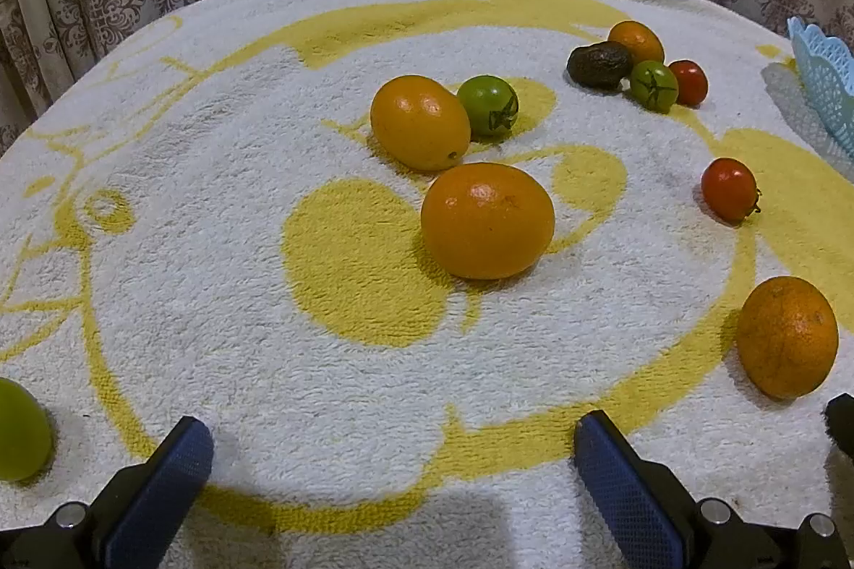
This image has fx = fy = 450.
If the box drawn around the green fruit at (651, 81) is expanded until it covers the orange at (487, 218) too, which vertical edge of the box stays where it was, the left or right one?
right
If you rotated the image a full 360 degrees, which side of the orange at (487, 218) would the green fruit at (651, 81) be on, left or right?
right
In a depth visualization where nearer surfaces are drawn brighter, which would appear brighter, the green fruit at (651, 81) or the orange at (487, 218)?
the orange
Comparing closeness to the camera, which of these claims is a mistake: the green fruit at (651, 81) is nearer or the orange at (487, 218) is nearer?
the green fruit is nearer
